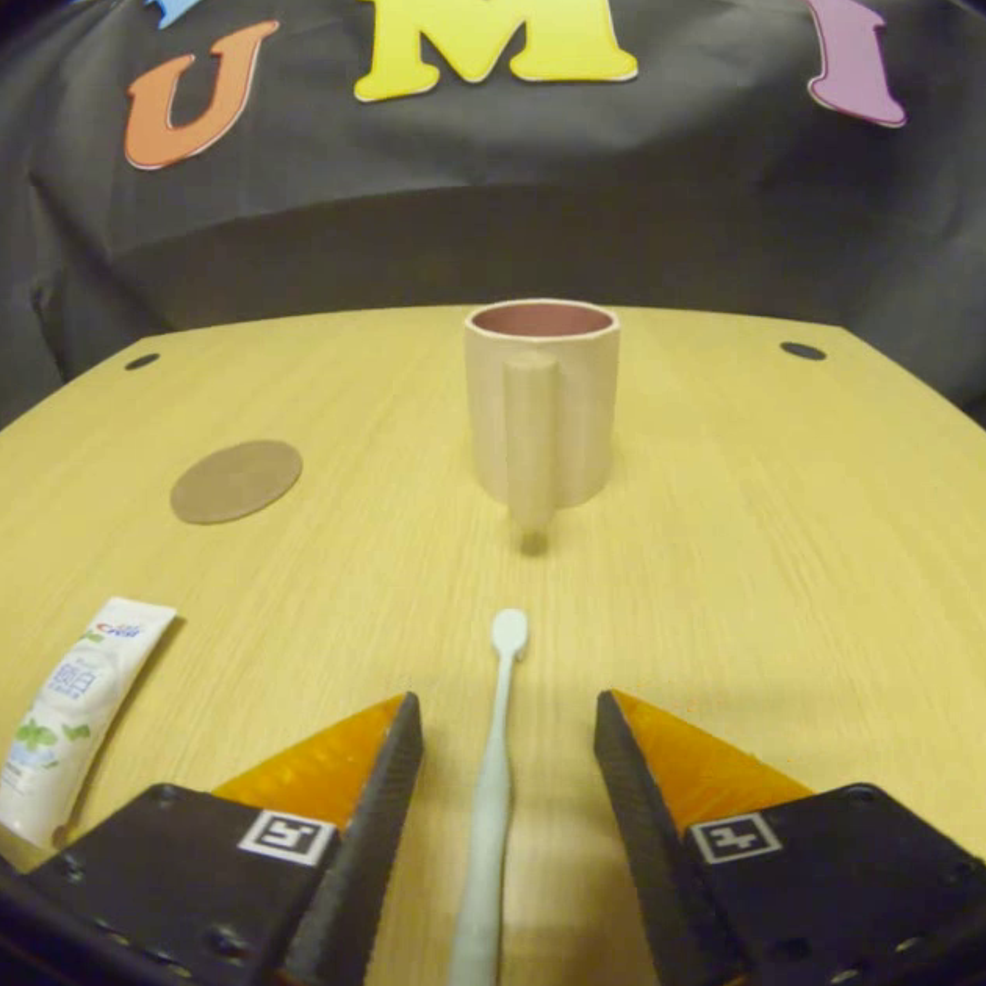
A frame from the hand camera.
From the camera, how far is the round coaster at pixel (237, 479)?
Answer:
0.28 m
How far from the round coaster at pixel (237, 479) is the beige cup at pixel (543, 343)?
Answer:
0.22 m
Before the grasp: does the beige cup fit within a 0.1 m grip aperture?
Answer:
Yes
